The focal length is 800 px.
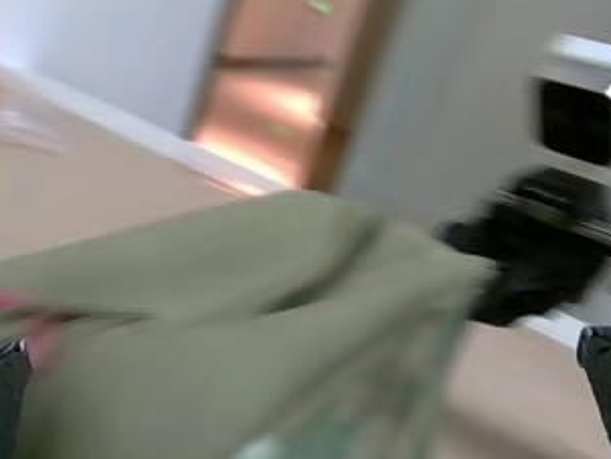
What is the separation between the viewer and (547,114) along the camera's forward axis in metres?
0.35

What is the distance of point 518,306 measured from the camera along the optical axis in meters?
0.38

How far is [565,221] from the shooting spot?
368mm

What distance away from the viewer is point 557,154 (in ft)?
1.20

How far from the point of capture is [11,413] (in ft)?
0.31
